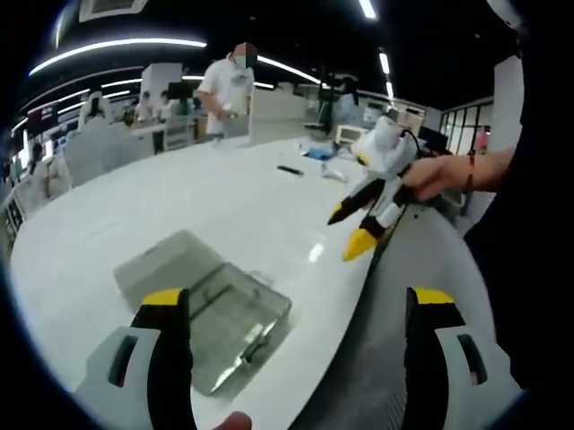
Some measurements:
(1) Based on this photo, what's the distance between pixel (x=430, y=119) and pixel (x=377, y=62)? In centimeters, please. Answer in a sentence.
Solution: The segment joining pixel (x=430, y=119) and pixel (x=377, y=62) has a length of 243 centimeters.
(2) What's nearer the camera in this picture, pixel (x=290, y=281) or pixel (x=183, y=133)? Answer in a sentence.
Solution: For pixel (x=290, y=281) versus pixel (x=183, y=133), closer to the camera is pixel (x=290, y=281).
(3) distance from camera to pixel (x=377, y=62)? In centimeters, please. Answer in a sentence.
Solution: In camera coordinates, pixel (x=377, y=62) has a depth of 309 centimeters.
